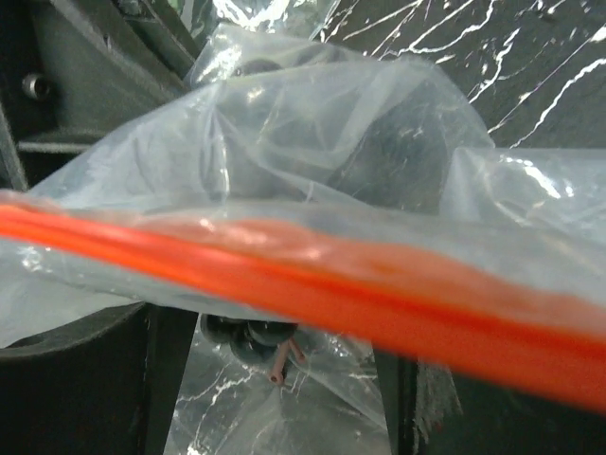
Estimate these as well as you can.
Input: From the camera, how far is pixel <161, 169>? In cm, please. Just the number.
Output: 11.6
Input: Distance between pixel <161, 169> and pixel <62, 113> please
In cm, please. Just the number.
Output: 3.4
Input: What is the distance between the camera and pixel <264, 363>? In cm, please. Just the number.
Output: 16.6
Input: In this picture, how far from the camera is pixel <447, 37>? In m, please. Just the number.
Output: 0.153
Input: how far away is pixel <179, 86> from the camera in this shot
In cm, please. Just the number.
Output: 11.3
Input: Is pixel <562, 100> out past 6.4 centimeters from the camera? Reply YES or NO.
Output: YES.
